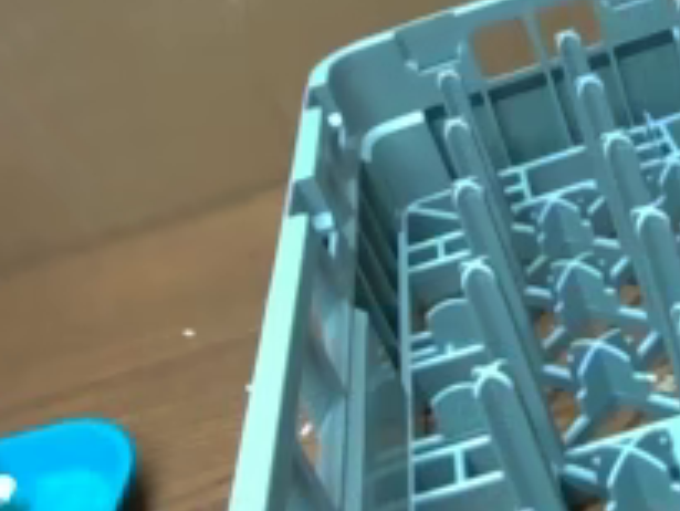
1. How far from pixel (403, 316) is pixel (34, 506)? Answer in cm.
~16.7cm
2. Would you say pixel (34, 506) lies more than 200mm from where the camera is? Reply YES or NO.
YES
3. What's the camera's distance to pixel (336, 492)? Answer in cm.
~29.6cm
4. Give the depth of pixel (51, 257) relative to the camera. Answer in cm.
~70.4cm
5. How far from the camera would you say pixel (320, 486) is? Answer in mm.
~280mm
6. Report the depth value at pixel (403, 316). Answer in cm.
~44.3cm
